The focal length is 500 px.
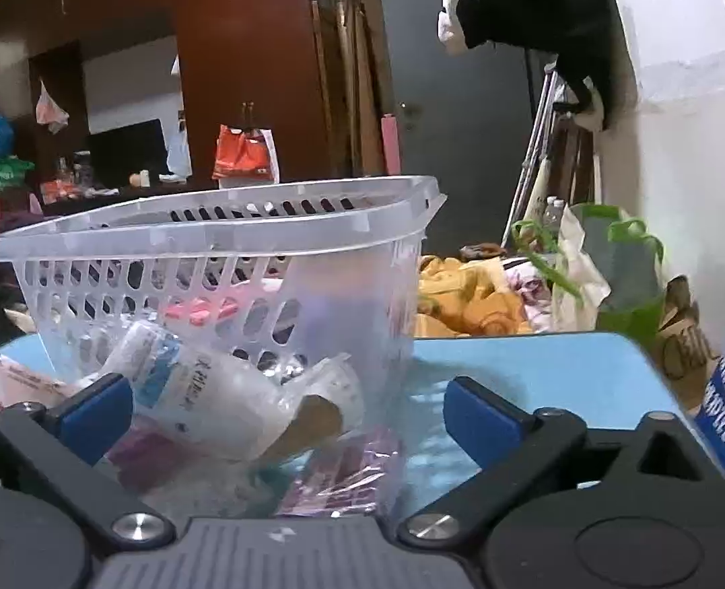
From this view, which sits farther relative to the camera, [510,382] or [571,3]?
[571,3]

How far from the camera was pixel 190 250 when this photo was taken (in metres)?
0.218

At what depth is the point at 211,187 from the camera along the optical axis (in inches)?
101.87

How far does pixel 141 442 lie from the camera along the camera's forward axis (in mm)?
193

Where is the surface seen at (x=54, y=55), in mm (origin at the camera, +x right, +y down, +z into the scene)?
(-2034, -1610, 2636)

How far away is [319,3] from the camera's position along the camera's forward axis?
2325 millimetres

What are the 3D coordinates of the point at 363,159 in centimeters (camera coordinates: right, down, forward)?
(1.6, -74.4, 271.2)

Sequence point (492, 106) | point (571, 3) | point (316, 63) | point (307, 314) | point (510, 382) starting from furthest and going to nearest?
point (492, 106) > point (316, 63) > point (571, 3) > point (510, 382) > point (307, 314)

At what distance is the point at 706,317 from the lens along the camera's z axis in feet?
2.683

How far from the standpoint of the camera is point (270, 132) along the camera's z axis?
7.926ft

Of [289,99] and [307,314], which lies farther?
[289,99]

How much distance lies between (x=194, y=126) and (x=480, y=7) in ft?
6.058

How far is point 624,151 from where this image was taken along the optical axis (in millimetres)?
1204

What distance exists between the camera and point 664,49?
0.840 meters

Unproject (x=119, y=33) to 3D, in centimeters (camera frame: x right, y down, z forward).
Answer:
(-146.0, -160.8, 252.7)

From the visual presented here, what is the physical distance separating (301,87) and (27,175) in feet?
6.348

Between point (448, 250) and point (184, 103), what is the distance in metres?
1.670

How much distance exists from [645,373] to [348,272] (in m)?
0.224

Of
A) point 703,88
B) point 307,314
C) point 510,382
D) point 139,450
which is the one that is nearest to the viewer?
point 139,450

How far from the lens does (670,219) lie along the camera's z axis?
0.976 m

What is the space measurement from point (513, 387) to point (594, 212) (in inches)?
27.45

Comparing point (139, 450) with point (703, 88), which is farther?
point (703, 88)

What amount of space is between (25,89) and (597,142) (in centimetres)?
330.8
